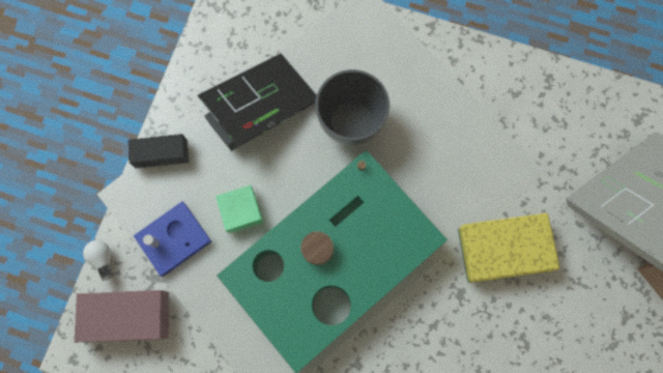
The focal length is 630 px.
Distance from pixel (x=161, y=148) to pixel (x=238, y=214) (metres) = 0.116 m
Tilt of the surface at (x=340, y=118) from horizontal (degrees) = 0 deg
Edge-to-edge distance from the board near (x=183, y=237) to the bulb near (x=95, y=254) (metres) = 0.028 m
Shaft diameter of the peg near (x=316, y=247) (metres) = 0.033 m
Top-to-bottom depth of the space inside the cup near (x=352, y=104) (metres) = 0.056 m
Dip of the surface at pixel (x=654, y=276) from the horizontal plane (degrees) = 90 deg
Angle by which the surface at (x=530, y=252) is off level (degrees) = 0 deg
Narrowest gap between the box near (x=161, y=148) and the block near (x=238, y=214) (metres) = 0.056 m
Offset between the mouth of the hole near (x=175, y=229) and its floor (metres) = 0.007 m
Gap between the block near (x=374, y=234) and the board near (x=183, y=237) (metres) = 0.039 m
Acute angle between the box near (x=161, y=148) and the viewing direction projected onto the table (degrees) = 88 deg
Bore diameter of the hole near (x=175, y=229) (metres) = 0.020 m
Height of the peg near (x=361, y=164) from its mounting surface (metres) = 0.009 m
